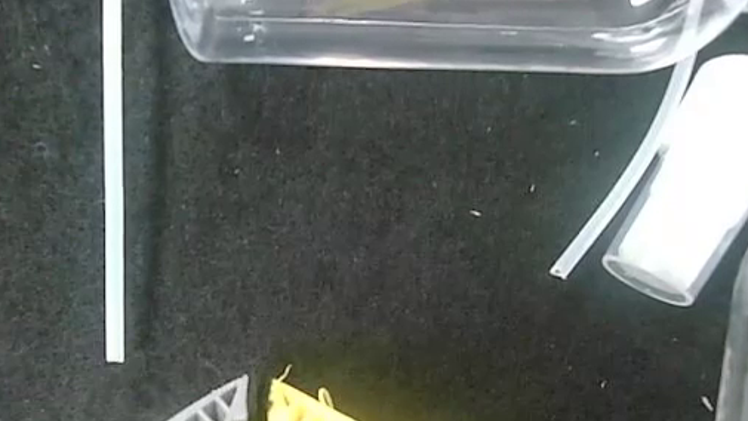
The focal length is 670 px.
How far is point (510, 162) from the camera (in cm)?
13.9
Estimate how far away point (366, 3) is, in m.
0.137
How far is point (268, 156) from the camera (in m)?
0.142
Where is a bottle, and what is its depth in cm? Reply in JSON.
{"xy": [522, 9], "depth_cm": 13.5}
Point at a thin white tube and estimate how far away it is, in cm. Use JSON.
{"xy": [616, 197], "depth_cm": 13.6}
